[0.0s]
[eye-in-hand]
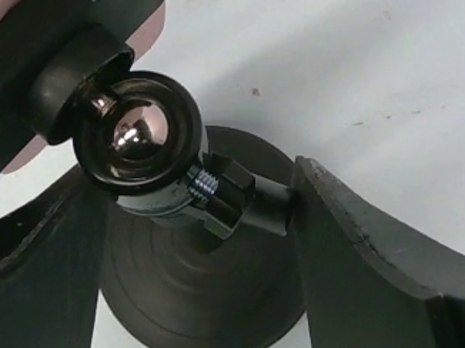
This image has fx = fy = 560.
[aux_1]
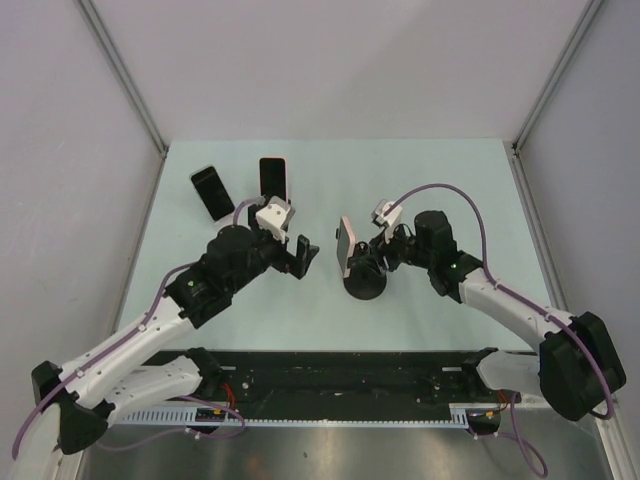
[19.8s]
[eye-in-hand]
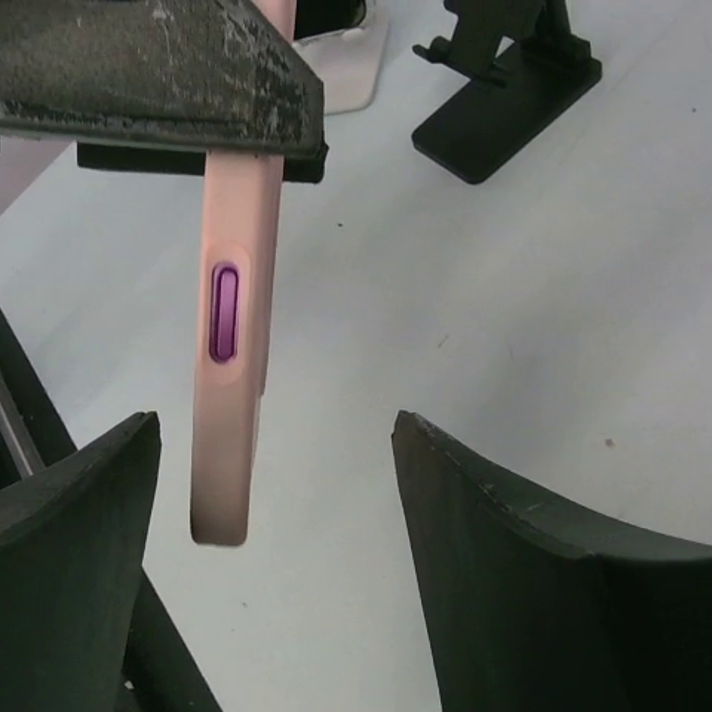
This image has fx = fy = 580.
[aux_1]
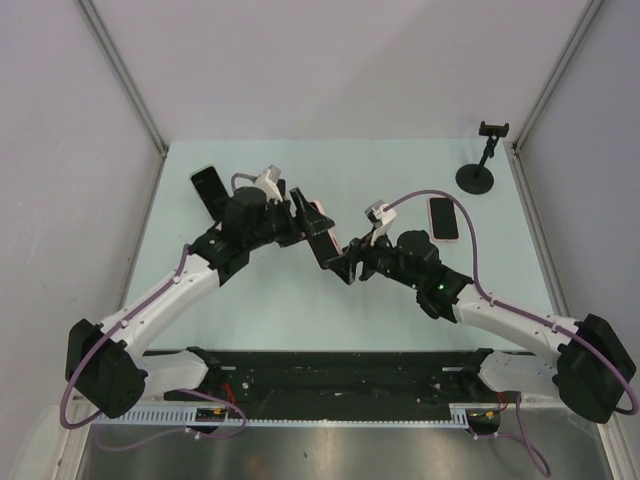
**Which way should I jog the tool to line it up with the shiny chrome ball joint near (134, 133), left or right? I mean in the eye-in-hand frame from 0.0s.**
Left.

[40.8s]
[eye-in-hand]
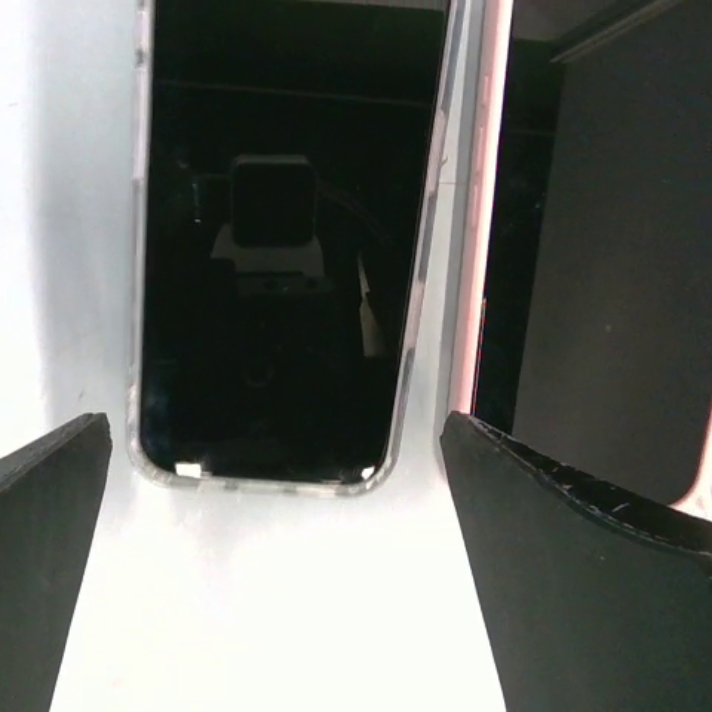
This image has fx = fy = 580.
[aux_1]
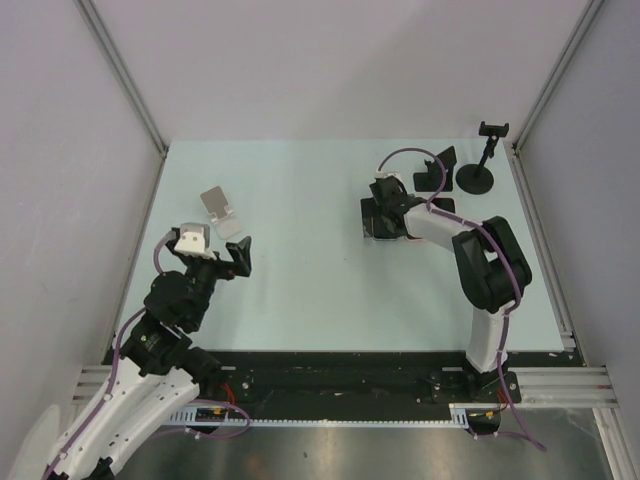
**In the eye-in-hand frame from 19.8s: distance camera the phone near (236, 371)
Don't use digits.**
Four inches.

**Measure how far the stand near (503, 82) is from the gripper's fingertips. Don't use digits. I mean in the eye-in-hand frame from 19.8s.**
Twelve inches.

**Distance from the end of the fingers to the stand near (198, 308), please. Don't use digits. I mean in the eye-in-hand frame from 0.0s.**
Five inches.

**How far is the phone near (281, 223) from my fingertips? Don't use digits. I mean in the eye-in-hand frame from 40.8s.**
Two inches.

